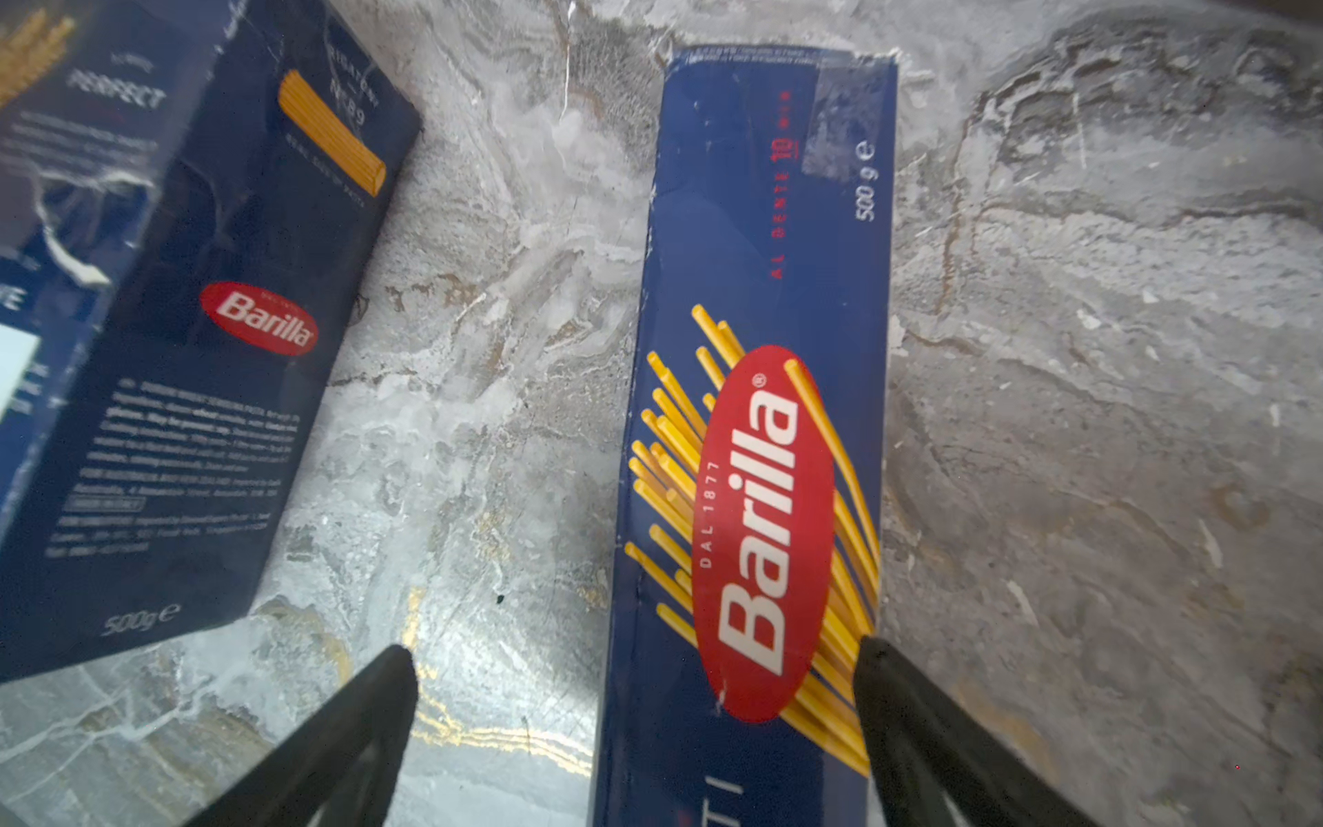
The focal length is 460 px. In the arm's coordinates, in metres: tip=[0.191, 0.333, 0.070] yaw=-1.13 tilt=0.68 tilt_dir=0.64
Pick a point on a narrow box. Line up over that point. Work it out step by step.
Narrow box: pixel (766, 287)
Where the gripper would land: (636, 642)
Error right in the picture ≈ 0.036 m
Error up in the picture ≈ 0.084 m
Picture right, in the arm's axes = (cos(yaw), sin(yaw)) = (cos(-1.13), sin(-1.13)) = (0.427, -0.904)
Picture up, in the arm's axes = (-sin(yaw), cos(yaw)) = (0.904, 0.427)
Move = error right × picture right + error up × picture up = 0.036 × (0.427, -0.904) + 0.084 × (0.904, 0.427) = (0.091, 0.003) m
Goal = tip + move = (0.191, 0.333) + (0.091, 0.003) = (0.282, 0.336) m
Distance to move = √(0.091² + 0.003²) = 0.091 m
Lined up to begin with (within 0.02 m)? 0.091 ≥ 0.02, so no
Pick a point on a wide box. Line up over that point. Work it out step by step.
Wide box: pixel (180, 322)
Where the gripper would land: (636, 642)
Error right in the picture ≈ -0.118 m
Error up in the picture ≈ 0.076 m
Picture right, in the arm's axes = (cos(yaw), sin(yaw)) = (cos(-1.13), sin(-1.13)) = (0.427, -0.904)
Picture up, in the arm's axes = (-sin(yaw), cos(yaw)) = (0.904, 0.427)
Move = error right × picture right + error up × picture up = -0.118 × (0.427, -0.904) + 0.076 × (0.904, 0.427) = (0.018, 0.139) m
Goal = tip + move = (0.191, 0.333) + (0.018, 0.139) = (0.209, 0.472) m
Distance to move = √(0.018² + 0.139²) = 0.140 m
Lined up to begin with (within 0.02 m)? 0.140 ≥ 0.02, so no
